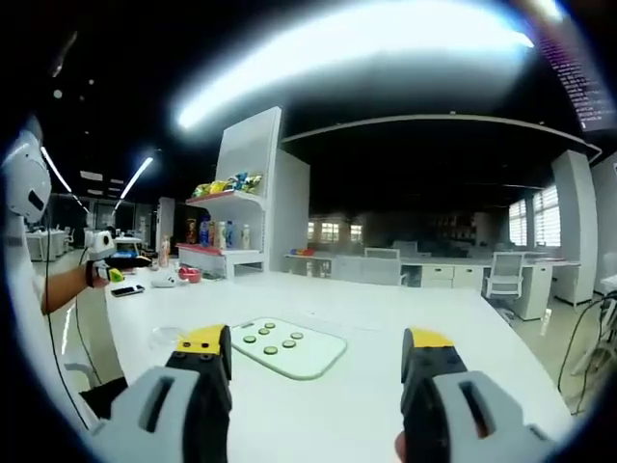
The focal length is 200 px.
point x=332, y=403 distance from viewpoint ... 0.237m
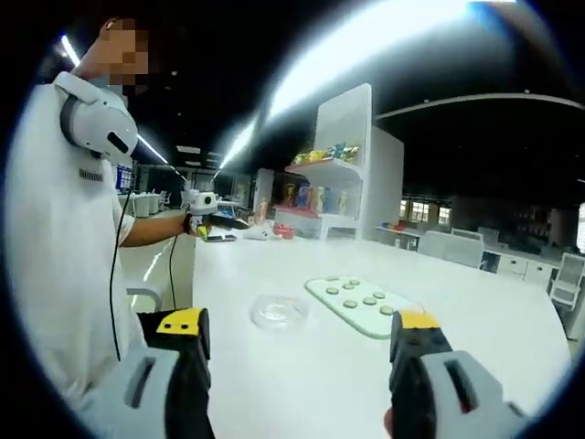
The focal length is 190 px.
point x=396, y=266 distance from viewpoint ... 0.744m
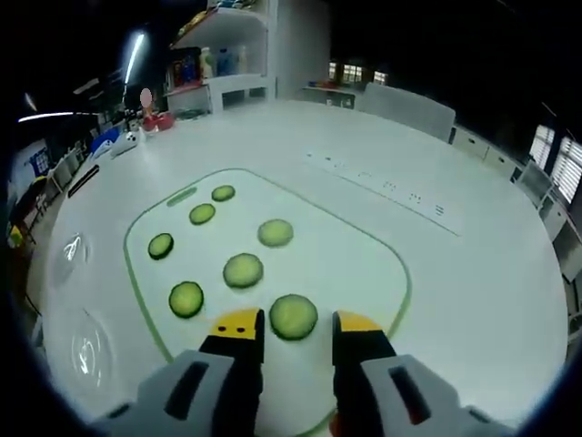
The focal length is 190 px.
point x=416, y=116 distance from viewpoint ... 0.629m
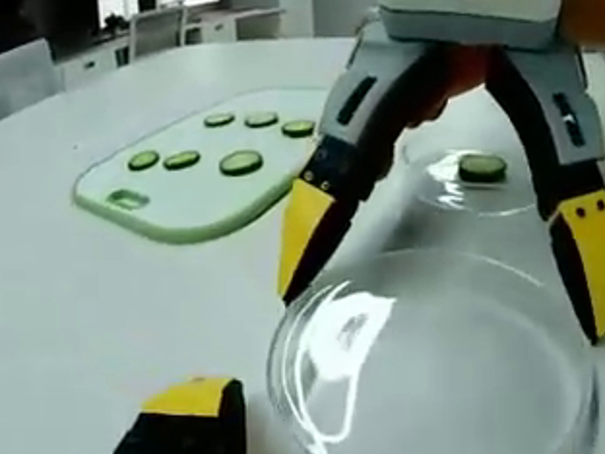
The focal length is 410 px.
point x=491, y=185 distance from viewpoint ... 0.235m
